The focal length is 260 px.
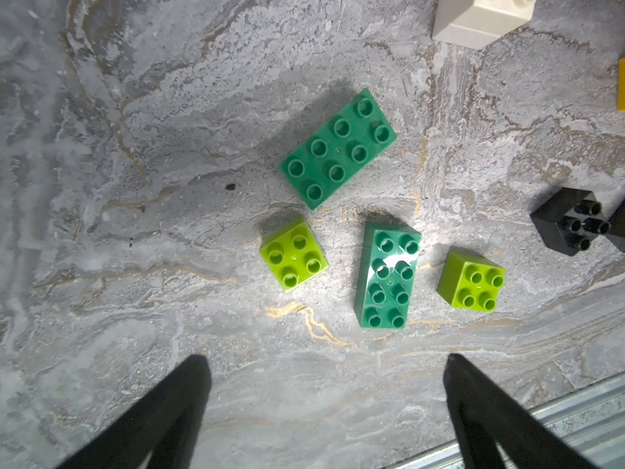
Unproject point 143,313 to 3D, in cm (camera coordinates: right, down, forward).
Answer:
(-10.8, 4.7, 17.8)

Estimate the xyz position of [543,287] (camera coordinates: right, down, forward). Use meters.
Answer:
(0.180, 0.039, 0.196)

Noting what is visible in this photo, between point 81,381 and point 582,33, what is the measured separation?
383 millimetres

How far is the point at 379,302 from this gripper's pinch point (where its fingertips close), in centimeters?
7.7

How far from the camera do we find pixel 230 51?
14.2cm

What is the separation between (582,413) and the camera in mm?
234

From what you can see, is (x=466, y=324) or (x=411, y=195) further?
(x=466, y=324)

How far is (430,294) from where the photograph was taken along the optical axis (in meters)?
0.191

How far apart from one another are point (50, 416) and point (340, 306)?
206 millimetres

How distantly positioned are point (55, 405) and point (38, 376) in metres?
0.022

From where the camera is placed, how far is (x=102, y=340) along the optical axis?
0.181 m

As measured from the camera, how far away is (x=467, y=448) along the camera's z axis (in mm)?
83

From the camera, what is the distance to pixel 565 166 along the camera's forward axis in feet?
0.563

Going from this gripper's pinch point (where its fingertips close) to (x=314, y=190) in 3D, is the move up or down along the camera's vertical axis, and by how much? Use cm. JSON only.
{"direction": "up", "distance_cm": 7.0}

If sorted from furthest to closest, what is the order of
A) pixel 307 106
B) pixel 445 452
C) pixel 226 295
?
pixel 445 452
pixel 226 295
pixel 307 106

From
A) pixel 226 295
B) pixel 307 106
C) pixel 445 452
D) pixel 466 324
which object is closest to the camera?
pixel 307 106

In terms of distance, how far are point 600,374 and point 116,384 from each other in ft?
1.277

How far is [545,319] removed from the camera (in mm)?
204

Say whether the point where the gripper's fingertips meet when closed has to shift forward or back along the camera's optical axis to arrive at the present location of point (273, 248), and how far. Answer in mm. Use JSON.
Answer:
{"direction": "forward", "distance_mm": 54}

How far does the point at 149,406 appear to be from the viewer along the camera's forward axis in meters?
0.075

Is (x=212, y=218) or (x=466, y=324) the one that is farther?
(x=466, y=324)

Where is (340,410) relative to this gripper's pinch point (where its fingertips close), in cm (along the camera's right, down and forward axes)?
(1.6, 8.2, 11.4)

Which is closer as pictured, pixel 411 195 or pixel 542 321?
pixel 411 195

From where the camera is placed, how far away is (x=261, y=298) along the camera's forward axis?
18.1 cm

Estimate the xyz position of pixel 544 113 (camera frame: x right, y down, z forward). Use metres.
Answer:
(0.152, -0.074, 0.161)

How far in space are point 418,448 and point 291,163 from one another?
0.810 ft

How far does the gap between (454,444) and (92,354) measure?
0.286 m
